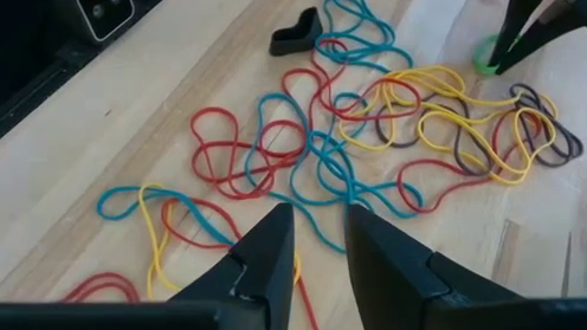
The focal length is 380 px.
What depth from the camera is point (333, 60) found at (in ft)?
1.03

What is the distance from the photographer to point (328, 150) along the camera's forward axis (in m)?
0.27

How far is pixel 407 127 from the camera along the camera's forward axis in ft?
0.95

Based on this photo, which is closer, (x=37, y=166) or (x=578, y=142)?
(x=37, y=166)

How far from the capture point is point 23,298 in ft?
0.67

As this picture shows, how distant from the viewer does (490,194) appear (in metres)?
0.27

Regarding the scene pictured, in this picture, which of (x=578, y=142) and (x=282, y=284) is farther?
(x=578, y=142)

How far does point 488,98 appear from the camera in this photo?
31.3 cm

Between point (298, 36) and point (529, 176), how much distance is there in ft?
0.66

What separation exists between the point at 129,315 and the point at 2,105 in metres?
0.29

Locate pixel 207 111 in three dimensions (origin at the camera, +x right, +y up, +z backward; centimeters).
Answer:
(-6.1, 3.8, -27.5)

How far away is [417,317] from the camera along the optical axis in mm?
65

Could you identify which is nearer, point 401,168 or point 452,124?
point 401,168

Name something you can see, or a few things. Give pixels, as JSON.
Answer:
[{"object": "green band", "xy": [484, 56]}]

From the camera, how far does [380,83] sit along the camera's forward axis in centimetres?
30.6

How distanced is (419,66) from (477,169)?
0.10 meters

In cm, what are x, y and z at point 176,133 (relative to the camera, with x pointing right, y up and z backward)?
(-8.0, 2.2, -26.4)

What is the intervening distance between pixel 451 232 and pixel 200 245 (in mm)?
160
